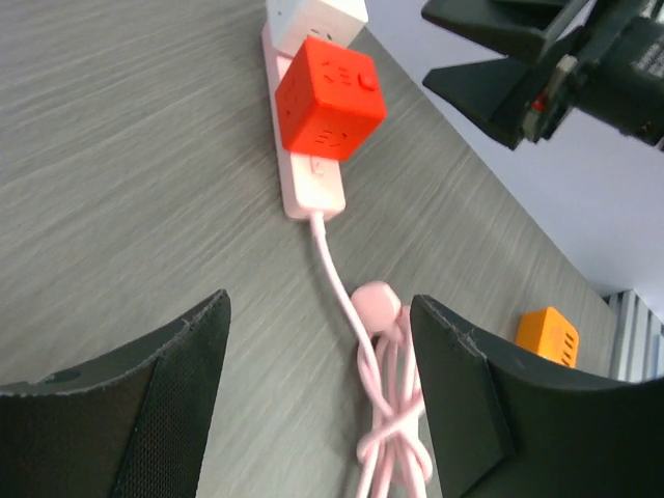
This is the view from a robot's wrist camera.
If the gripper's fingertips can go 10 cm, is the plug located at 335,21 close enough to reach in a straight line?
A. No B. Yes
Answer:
A
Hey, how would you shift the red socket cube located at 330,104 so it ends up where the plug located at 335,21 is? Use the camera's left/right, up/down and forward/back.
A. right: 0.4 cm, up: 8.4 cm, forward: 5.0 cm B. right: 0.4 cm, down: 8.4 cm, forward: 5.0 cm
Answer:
A
